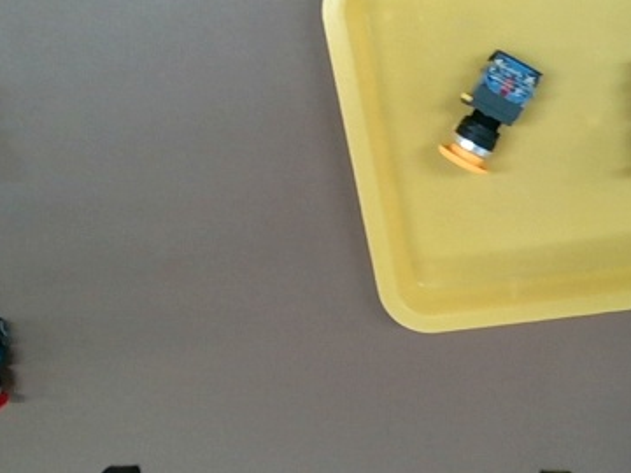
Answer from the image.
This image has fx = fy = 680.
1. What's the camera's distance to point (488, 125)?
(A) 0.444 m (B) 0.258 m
A
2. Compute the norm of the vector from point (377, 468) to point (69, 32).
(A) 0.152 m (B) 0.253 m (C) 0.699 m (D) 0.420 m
D
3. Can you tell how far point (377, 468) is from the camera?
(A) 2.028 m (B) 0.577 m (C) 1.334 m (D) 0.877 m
B
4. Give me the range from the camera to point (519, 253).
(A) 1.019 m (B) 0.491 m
B
